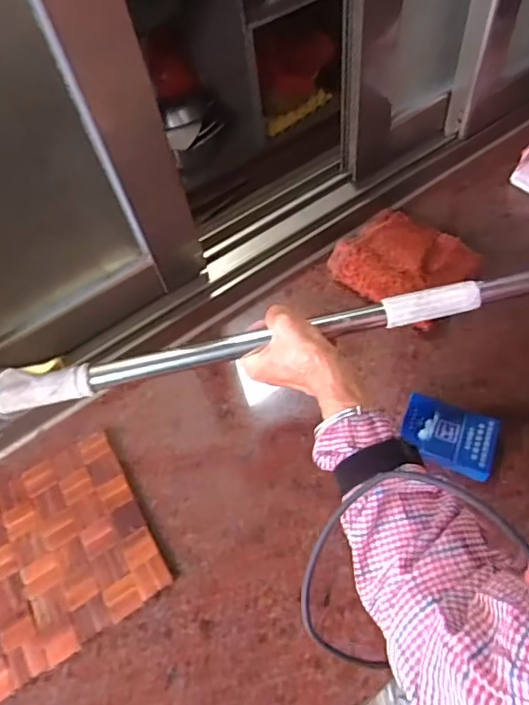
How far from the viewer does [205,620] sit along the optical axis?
48.3 centimetres

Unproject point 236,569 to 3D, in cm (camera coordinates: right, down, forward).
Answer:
(-2.4, 19.2, 49.8)

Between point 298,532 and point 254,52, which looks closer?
point 298,532

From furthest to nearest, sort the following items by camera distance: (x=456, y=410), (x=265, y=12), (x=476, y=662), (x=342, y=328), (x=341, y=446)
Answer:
(x=265, y=12) > (x=456, y=410) > (x=342, y=328) > (x=341, y=446) > (x=476, y=662)

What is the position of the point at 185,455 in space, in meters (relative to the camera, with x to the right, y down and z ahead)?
(-0.078, 0.102, 0.558)

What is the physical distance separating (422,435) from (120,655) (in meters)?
0.322

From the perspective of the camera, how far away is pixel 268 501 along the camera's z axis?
0.525m

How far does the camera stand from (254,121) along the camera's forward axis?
181.2 cm

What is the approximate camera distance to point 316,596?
18.90 inches

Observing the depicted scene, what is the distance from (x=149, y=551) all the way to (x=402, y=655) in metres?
0.266

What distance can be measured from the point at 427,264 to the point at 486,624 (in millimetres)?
423

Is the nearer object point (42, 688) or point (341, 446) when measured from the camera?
point (341, 446)

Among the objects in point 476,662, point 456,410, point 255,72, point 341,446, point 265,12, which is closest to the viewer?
point 476,662

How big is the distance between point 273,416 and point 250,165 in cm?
142.0

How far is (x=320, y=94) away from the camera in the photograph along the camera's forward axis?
1.814 m

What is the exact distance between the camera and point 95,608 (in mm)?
492

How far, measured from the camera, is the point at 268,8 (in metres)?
1.471

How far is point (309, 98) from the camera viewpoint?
5.931 feet

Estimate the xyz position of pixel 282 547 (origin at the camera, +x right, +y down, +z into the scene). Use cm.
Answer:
(1.7, 17.5, 50.3)

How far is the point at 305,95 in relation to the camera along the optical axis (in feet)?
5.907

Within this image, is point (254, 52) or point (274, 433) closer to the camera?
point (274, 433)

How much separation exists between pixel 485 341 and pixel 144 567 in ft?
1.359

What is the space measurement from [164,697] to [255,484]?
181 millimetres
